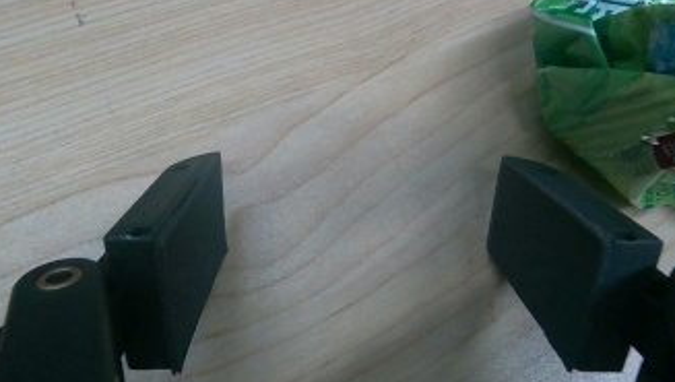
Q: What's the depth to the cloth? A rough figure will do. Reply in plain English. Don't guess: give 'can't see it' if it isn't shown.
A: can't see it
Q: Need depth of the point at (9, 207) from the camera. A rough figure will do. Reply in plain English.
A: I'd estimate 4 in.
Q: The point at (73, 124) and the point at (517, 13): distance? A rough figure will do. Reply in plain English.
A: They're about 5 in apart.
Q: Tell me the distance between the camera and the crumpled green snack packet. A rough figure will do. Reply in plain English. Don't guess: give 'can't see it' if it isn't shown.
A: 3 in or so.
